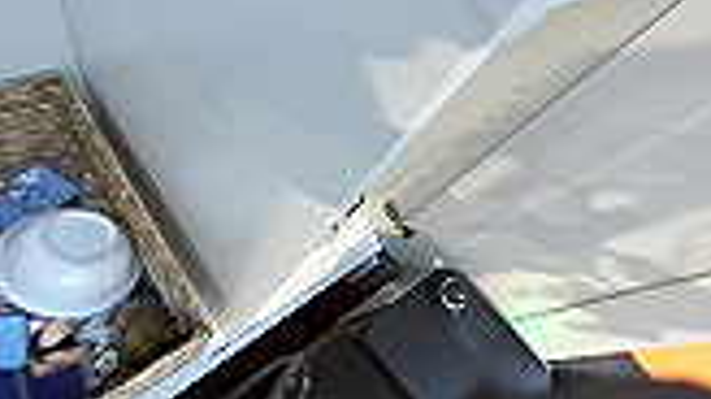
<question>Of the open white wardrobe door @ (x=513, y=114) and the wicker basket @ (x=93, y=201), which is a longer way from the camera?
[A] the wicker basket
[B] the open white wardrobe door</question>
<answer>[A] the wicker basket</answer>
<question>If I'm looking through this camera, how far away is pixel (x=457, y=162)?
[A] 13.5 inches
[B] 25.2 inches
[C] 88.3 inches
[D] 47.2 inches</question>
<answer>[B] 25.2 inches</answer>
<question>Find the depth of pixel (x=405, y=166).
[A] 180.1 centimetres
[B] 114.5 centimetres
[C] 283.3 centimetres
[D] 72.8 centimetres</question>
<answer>[D] 72.8 centimetres</answer>
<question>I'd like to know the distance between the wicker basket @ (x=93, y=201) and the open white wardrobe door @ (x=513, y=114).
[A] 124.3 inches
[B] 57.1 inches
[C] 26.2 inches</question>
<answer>[C] 26.2 inches</answer>
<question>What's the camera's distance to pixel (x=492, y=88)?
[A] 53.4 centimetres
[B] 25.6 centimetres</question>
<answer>[A] 53.4 centimetres</answer>
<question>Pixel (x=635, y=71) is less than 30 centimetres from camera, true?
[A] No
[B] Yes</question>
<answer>[A] No</answer>
